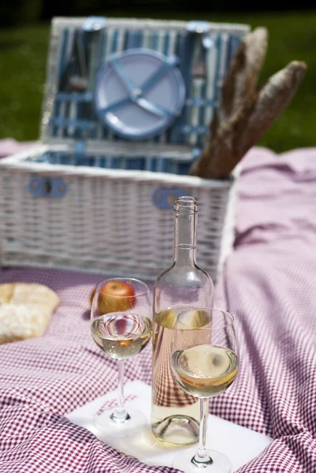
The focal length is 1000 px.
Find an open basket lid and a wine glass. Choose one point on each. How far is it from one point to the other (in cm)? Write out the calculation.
Open basket lid: at (134, 83), depth ≈ 238.3 cm
Wine glass: at (204, 374), depth ≈ 111.1 cm
Difference across the image ≈ 52.7 cm
Depth difference = 238.3 - 111.1 = 127.2 cm
Total distance = √(difference across the image² + depth difference²) = √(52.7² + 127.2²) = 137.7 cm
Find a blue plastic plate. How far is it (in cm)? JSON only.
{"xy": [139, 93], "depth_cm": 236.3}
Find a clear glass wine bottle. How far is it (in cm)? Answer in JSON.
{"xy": [166, 310], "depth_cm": 122.3}
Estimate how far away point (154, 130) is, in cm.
234.3
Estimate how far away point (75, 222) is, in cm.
194.3
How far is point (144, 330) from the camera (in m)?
1.223
